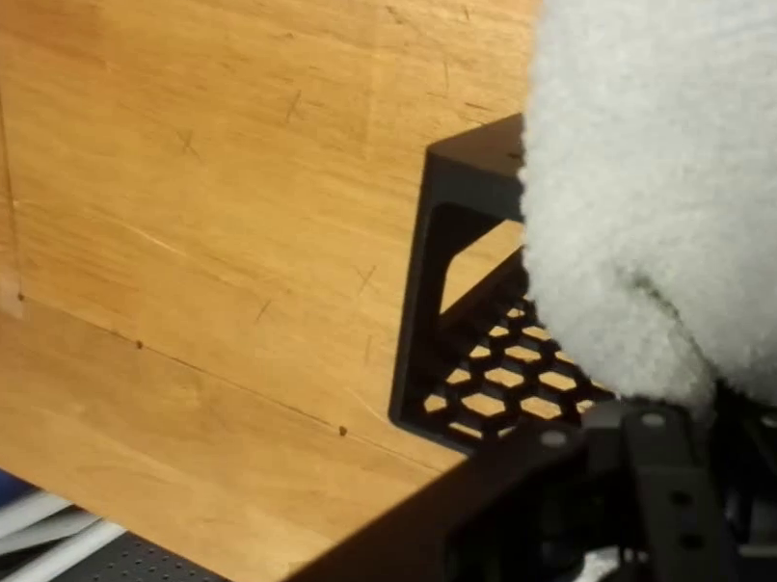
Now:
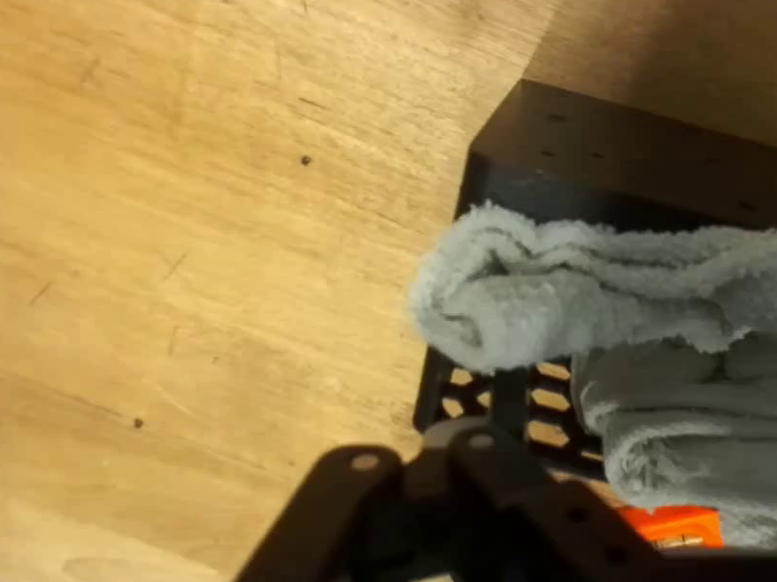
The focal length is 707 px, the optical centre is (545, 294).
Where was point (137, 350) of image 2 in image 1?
[339, 360]
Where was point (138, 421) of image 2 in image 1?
[342, 429]
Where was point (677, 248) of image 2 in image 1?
moved
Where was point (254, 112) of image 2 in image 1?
[427, 123]
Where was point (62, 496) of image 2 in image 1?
[285, 502]
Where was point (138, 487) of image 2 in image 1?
[345, 493]
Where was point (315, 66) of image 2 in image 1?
[478, 71]
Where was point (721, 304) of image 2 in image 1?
moved
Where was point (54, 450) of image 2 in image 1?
[277, 457]
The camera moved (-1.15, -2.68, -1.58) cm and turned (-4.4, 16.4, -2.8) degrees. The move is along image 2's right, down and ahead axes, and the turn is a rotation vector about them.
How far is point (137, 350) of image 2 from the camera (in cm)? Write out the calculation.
Same point in image 1: (339, 360)
Lens distortion: small
Without the rotation = (339, 360) rotated by (4.4, -16.4, 2.8) degrees = (91, 294)
Parallax in y = 294 − 350 = -56 px
Pixels from centre = 294 − 294 = 0 px
Depth = (focal length × move down − pixels from centre × move ahead) / parallax = (707 × (-2.68) − 0 × (-1.58)) / (-56) = (-1894.76 − 0) / (-56) = -1894.76 / (-56) = 33.8 cm
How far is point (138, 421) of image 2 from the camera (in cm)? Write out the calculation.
Same point in image 1: (342, 429)
Lens distortion: small
Without the rotation = (342, 429) rotated by (4.4, -16.4, 2.8) degrees = (94, 371)
Parallax in y = 371 − 421 = -50 px
Pixels from centre = 371 − 294 = 77 px
Depth = (focal length × move down − pixels from centre × move ahead) / parallax = (707 × (-2.68) − 77 × (-1.58)) / (-50) = (-1894.76 − (-121.66)) / (-50) = -1773.1 / (-50) = 35.5 cm
